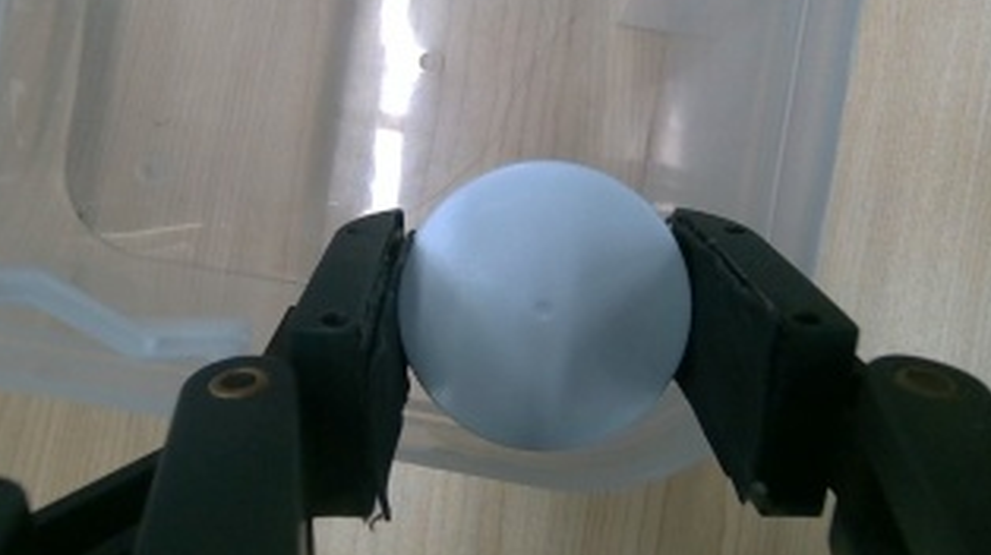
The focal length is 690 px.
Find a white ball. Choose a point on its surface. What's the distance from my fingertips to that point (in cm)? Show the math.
Where the fingertips would meet: pixel (525, 272), depth: about 11.4 cm
White ball: pixel (544, 294), depth: about 7.9 cm
Forward = object depth - fingertip depth = 7.9 - 11.4 = -3.5 cm
Right of the fingertips: about -0.1 cm
Down from the fingertips: about 0.0 cm
Straight-line distance = sqrt(forward^2 + right^2 + down^2) = sqrt((-3.5)^2 + (-0.1)^2 + 0.0^2) = 3.5 cm
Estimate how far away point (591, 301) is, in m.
0.079
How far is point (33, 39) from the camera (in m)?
0.208
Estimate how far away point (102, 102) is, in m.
0.208
